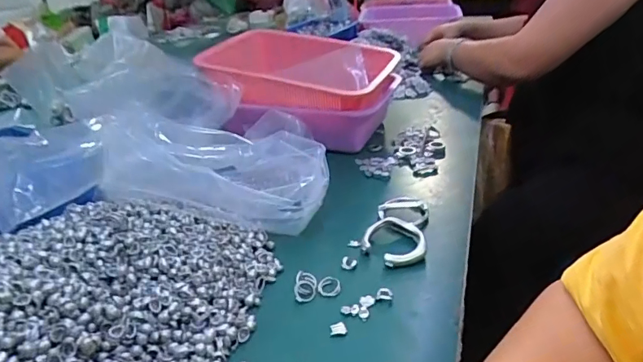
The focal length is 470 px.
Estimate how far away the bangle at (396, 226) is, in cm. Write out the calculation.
Edge pixels: (361, 244), (426, 244)
True size: about 7.0 cm
Size in the image = 426 - 361 = 65 px
Distance = focal length * true size / size in the image = 470 * 7.0 / 65 = 50.6 cm
